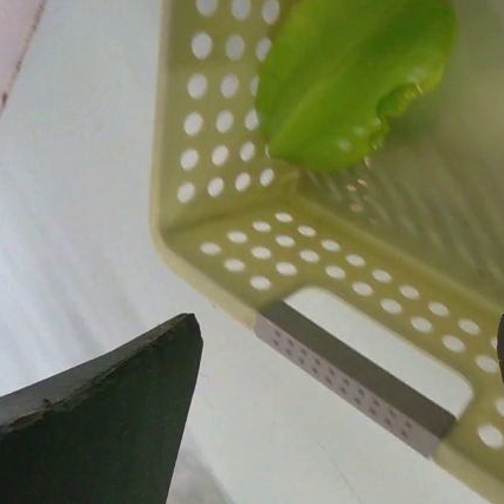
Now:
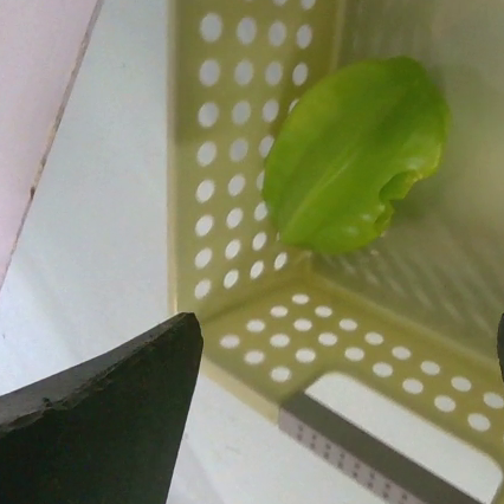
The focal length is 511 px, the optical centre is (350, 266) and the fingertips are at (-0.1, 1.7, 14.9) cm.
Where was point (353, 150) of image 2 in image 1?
[354, 54]
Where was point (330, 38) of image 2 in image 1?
out of view
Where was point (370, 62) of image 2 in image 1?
out of view
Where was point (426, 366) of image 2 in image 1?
[405, 290]
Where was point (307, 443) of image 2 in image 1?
[282, 347]
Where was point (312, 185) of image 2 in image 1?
[309, 90]
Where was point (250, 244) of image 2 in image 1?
[237, 154]
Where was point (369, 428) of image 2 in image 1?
[345, 339]
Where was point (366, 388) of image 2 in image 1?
[344, 304]
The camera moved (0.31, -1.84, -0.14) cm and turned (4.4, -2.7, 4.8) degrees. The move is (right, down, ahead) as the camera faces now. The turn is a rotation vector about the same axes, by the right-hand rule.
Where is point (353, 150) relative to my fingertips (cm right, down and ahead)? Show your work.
Same point in image 1: (354, 54)
Lens distortion: small
Without the rotation = (354, 54) rotated by (-4.4, 2.7, -4.8) degrees = (362, 98)
Shift in y = 98 − 150 = -52 px
Pixels from centre = 98 − 266 = -168 px
Depth = (focal length × move down − pixels from centre × move ahead) ÷ shift = (511 × (-1.84) − (-168) × (-0.14)) ÷ (-52) = (-940.24 − 23.52) ÷ (-52) = -963.76 ÷ (-52) = 18.5 cm
Right of the camera = (x − centre x) × depth ÷ focal length = (353 − 350) × 18.5 ÷ 511 = 0.1 cm
Down from the camera = (y − centre y) × depth ÷ focal length = (150 − 266) × 18.5 ÷ 511 = -4.2 cm
From the fingertips = (right, down, depth) − fingertips = (0.1, -4.2, 18.5) − (-0.1, 1.7, 14.9) = (0.2, -5.9, 3.6) cm
Would closing now pinch that exact spot? no
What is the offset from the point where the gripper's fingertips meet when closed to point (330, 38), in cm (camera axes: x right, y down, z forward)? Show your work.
Same point in image 1: out of view, so can't triangulate
Depth by eye ≈ 21.9 cm
Right of the camera = (x − centre x) × depth ÷ focal length = (330 − 350) × 21.9 ÷ 511 = -0.9 cm
Down from the camera = (y − centre y) × depth ÷ focal length = (38 − 266) × 21.9 ÷ 511 = -9.8 cm
From the fingertips = (right, down, depth) − fingertips = (-0.9, -9.8, 21.9) − (-0.1, 1.7, 14.9) = (-0.8, -11.5, 7.0) cm
Would closing now pinch that exact spot? no
